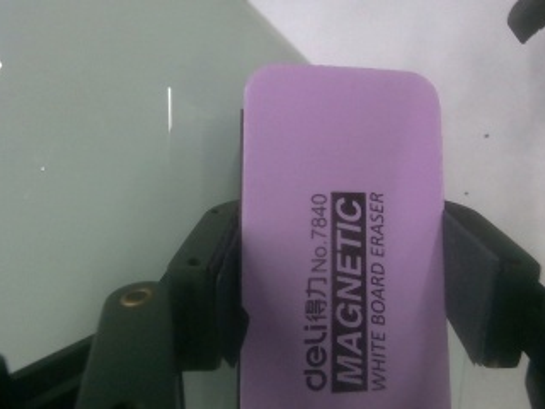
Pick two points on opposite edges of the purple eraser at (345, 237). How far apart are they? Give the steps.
Physical size ≈ 4.3 cm
Edges: (242, 237), (440, 237)
Apparent size = 440 - 242 = 198 px
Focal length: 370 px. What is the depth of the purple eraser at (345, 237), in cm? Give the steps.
Distance = focal length × physical size / apparent size = 370 × 4.3 / 198 = 8.0 cm
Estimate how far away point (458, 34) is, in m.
0.304
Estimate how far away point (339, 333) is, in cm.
7.6
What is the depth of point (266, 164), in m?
0.081
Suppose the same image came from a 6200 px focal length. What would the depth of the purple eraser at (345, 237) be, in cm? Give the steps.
Distance = focal length × physical size / apparent size = 6200 × 4.3 / 198 = 134.6 cm
